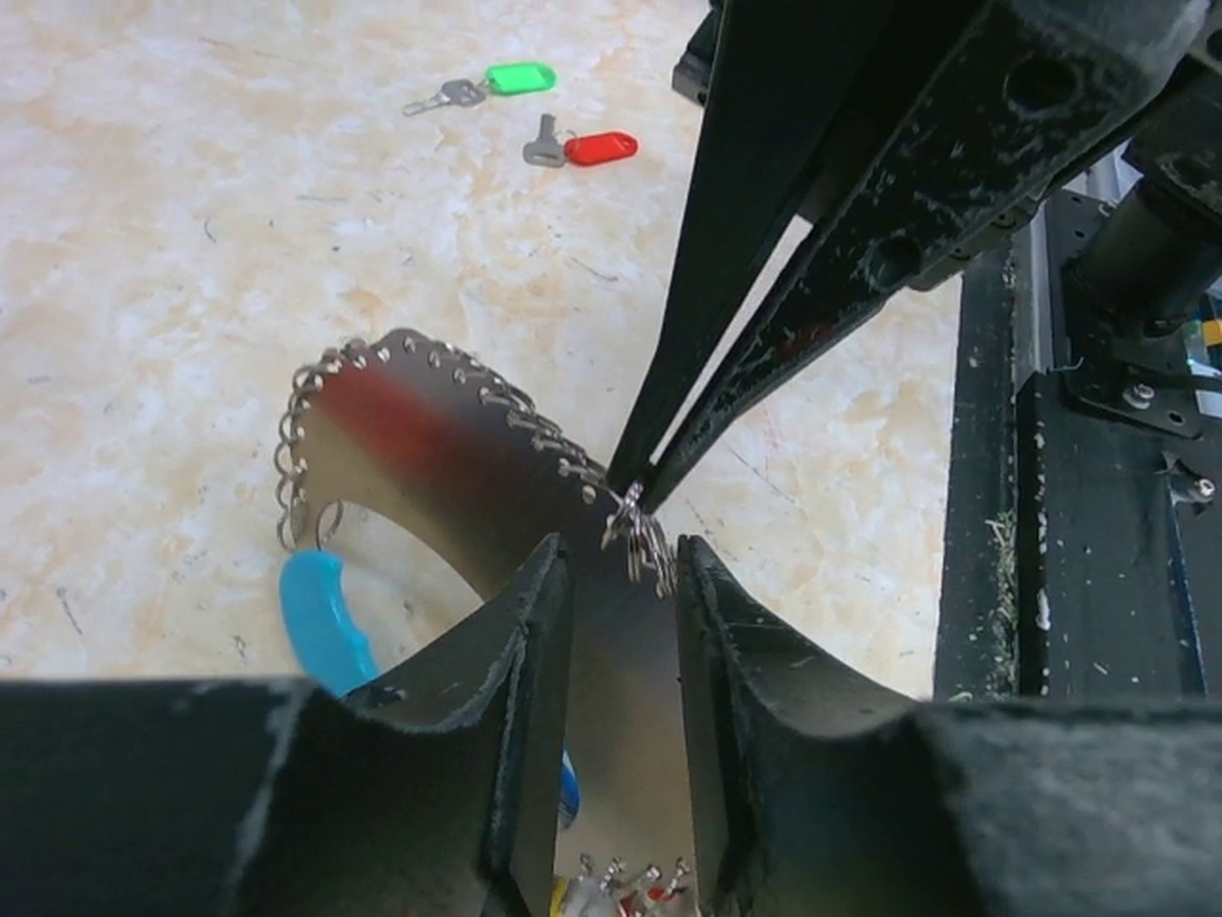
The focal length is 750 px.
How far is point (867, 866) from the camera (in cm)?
3.6
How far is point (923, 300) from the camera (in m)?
0.407
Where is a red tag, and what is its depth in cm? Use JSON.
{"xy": [600, 148], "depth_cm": 43.4}
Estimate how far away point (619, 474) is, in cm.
16.3
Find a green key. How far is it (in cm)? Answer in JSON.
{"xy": [506, 77], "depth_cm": 46.1}
